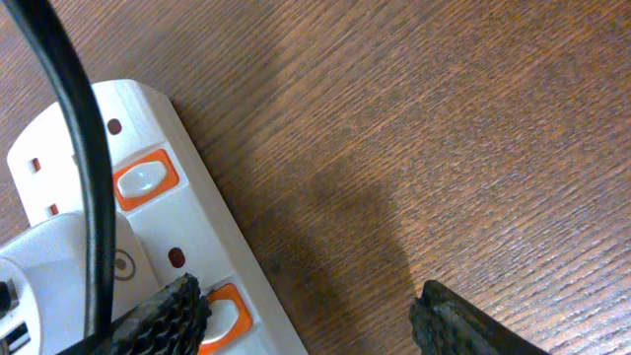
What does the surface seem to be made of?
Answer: It seems to be made of wood, or a wood-look laminate.
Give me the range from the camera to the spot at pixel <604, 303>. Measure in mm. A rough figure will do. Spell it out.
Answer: Ninety-two millimetres.
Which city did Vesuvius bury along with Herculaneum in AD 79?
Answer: Pompeii
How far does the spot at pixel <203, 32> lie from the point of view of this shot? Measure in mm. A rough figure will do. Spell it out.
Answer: One hundred forty-four millimetres.
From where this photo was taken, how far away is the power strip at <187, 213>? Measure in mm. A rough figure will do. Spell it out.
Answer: One hundred five millimetres.
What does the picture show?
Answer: A white plastic device with orange-edged parts, which looks like a power strip, lies on a brown wood-grain surface with black gripper fingers and a dark cable in view.
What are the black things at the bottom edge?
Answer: Gripper fingers
